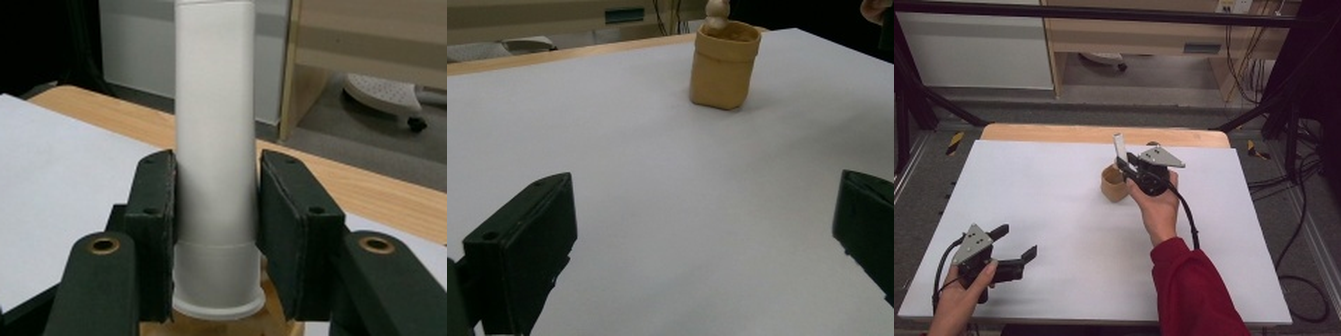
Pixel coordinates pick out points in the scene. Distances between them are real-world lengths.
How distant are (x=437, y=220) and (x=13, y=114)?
0.459m

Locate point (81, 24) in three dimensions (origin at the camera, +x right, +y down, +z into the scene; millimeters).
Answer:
(-493, -500, 1299)

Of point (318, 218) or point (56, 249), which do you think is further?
point (56, 249)

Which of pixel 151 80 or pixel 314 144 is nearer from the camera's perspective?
pixel 314 144

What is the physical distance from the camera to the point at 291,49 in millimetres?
1305

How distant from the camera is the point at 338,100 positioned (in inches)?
71.12

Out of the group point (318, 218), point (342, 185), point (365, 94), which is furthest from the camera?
point (365, 94)

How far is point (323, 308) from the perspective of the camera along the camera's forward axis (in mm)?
79

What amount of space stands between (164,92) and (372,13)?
2.741 feet

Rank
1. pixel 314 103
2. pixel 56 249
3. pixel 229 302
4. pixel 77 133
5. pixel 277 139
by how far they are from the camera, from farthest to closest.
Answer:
pixel 314 103
pixel 277 139
pixel 77 133
pixel 56 249
pixel 229 302

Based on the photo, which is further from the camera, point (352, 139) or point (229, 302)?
point (352, 139)

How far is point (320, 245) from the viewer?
7.5cm

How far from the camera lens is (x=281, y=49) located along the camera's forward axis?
1.316 m

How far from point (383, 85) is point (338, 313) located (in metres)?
1.760

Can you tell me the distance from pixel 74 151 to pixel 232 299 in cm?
33.7

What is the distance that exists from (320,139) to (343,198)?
120.7cm

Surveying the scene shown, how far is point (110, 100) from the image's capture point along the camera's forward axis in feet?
1.734

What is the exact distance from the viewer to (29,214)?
1.028 feet

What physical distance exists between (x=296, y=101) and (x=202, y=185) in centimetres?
145.5

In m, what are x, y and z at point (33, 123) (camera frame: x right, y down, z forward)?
(-0.223, -0.053, 0.436)

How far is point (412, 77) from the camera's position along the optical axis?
1.209m

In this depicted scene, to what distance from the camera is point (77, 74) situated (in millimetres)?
1376

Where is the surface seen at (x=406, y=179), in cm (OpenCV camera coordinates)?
(59.8, 3.4, 134.9)
